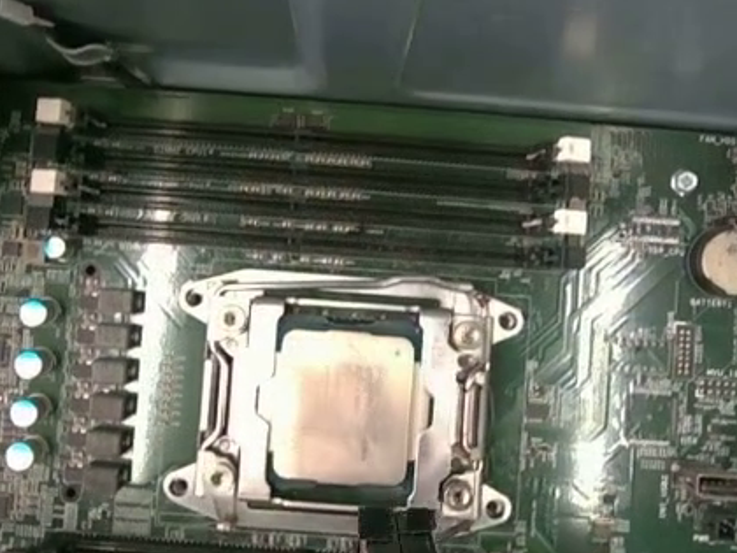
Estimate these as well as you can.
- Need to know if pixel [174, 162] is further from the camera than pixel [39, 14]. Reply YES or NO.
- YES.
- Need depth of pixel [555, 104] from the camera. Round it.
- 21 centimeters.
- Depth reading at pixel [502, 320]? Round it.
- 21 centimeters.
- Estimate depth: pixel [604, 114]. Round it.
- 21 centimeters.
